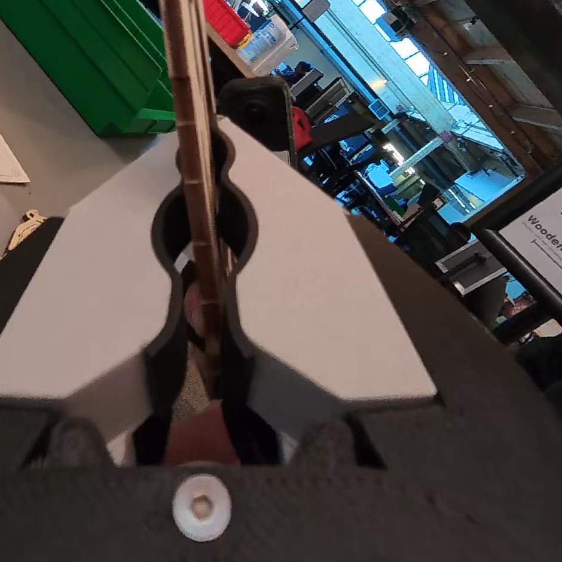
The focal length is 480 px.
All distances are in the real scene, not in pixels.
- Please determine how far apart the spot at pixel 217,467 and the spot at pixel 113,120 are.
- 46.9cm
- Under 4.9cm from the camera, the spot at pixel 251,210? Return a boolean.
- false
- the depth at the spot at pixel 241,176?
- 10.3cm
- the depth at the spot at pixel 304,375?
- 7.1cm
